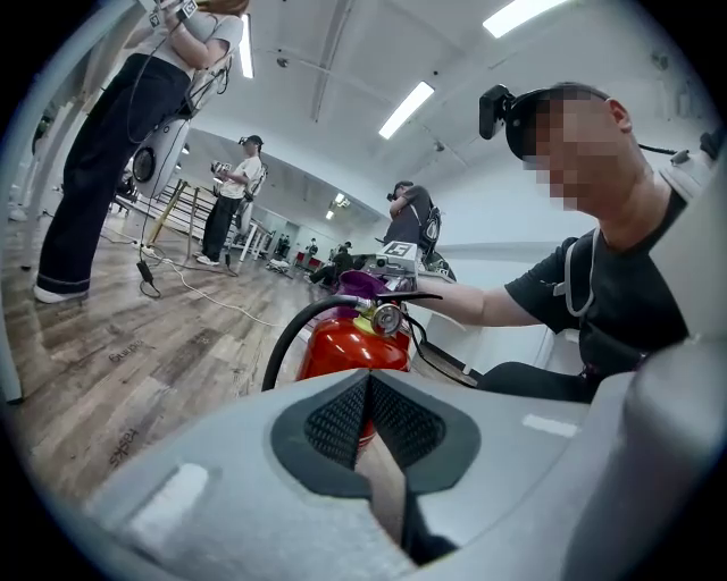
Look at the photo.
* **far object the spot at (416, 150) vs the spot at (468, 191):** the spot at (416, 150)
* **the spot at (416, 150) / the spot at (397, 355) distance:** 12 feet
* **the spot at (278, 162) to the spot at (249, 381) straight line:** 13 feet
* **depth excess of the spot at (249, 381) over the spot at (397, 355):** 1 foot
* **front-most of the spot at (294, 158), the spot at (249, 151):** the spot at (249, 151)
* **camera depth of the spot at (278, 162):** 10 feet
* **line length the spot at (249, 151) to the spot at (468, 191):** 10 feet
